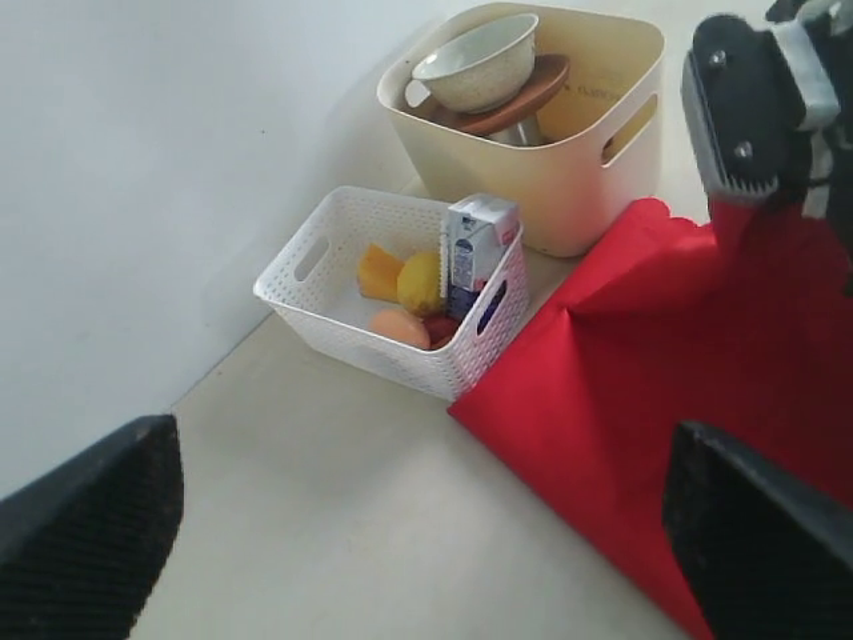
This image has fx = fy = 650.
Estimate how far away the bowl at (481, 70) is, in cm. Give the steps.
True size ≈ 10.3 cm
Edges: (432, 94), (534, 43)
Size in the image = √((534 − 432)² + (94 − 43)²) = 114 px
Depth = focal length × true size / size in the image = 650 × 10.3 / 114 = 58.7 cm
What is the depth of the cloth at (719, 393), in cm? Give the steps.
True size ≈ 24.7 cm
Edges: (579, 266), (831, 495)
Size in the image = √((831 − 579)² + (495 − 266)²) = 341 px
Depth = focal length × true size / size in the image = 650 × 24.7 / 341 = 47.1 cm
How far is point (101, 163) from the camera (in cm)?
51.9
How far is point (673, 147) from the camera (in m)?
0.666
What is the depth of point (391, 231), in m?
0.647
